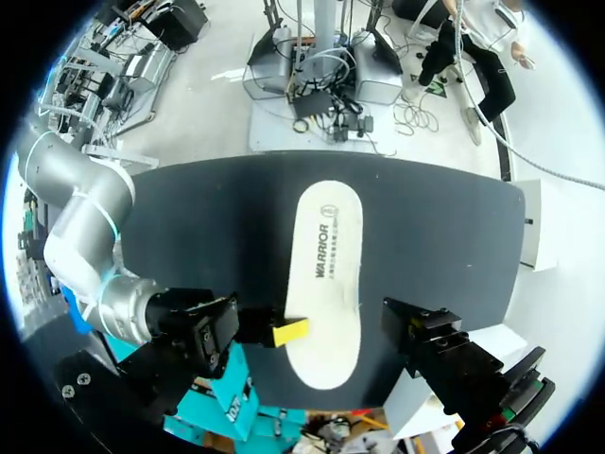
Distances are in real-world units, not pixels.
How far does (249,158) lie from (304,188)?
124 mm

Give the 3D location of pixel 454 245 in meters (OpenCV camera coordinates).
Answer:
(0.311, 0.027, 0.343)

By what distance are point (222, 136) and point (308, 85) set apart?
60.9 centimetres

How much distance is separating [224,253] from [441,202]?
45.0 cm

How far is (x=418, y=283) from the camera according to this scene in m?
0.358

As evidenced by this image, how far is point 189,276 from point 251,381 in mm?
327

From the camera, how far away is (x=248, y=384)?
1.269 feet

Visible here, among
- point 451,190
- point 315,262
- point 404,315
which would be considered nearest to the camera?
point 404,315

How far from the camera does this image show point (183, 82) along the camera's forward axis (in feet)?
3.396

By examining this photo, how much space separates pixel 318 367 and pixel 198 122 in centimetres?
148.2

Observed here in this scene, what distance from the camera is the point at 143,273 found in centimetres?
40.2

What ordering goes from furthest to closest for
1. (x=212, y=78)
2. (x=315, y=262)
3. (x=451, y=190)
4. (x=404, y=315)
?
(x=212, y=78)
(x=451, y=190)
(x=315, y=262)
(x=404, y=315)

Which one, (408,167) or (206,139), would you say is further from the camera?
(206,139)

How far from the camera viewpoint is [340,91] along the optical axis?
2.908 feet

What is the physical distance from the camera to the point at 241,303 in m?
0.386

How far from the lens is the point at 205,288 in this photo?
388 mm

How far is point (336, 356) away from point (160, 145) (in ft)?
5.490

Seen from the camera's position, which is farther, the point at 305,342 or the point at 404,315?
the point at 305,342

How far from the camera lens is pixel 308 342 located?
197 mm

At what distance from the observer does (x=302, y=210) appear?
191mm

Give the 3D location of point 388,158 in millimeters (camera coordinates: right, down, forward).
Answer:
(152, -139, 335)

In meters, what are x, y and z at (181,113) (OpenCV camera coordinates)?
(-0.947, -0.891, 1.067)

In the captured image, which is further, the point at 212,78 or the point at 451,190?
the point at 212,78
